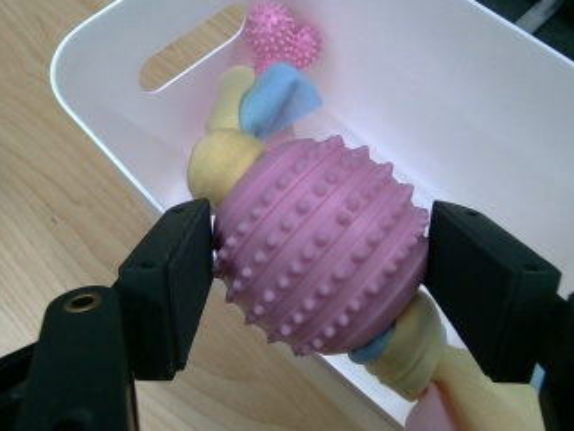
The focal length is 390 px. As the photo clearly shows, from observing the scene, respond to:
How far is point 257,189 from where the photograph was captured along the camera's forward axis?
9.4cm

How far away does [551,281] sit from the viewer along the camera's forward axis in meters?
0.07

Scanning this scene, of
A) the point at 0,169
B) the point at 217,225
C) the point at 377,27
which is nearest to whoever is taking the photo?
the point at 217,225

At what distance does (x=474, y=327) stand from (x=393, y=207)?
0.03 meters

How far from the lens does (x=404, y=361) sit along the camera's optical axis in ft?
0.32

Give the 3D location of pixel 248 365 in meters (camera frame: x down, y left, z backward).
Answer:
(0.100, 0.026, -0.259)

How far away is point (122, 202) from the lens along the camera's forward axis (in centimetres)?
30.1

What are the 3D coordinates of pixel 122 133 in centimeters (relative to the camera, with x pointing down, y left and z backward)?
(-4.7, 9.5, -22.7)

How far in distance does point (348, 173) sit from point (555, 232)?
20.3 centimetres

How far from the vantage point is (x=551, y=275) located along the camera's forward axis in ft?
0.22

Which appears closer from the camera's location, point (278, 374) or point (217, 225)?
point (217, 225)

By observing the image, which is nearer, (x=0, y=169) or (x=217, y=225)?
(x=217, y=225)

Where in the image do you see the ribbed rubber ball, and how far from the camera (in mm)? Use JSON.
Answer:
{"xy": [321, 250], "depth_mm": 87}

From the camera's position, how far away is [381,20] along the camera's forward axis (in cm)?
23.7

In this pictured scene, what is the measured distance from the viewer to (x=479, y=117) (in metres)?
0.23

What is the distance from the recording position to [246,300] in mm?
96

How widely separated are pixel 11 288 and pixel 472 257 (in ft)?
0.99

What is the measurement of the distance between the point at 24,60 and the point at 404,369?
1.334 feet
